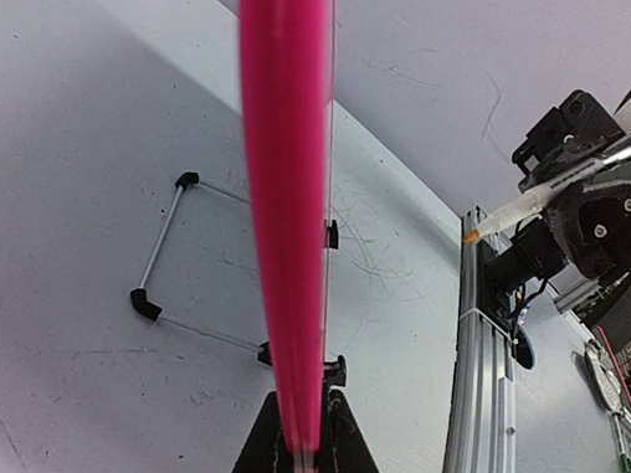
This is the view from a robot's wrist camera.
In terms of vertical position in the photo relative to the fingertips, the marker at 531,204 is further up.
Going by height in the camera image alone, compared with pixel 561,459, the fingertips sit higher.
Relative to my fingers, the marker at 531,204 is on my right.
